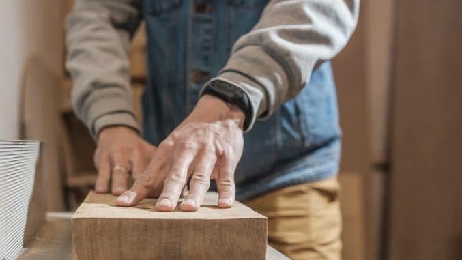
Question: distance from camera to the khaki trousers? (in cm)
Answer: Close to 94.6 centimeters.

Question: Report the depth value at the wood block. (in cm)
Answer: The depth is 63.7 centimeters.

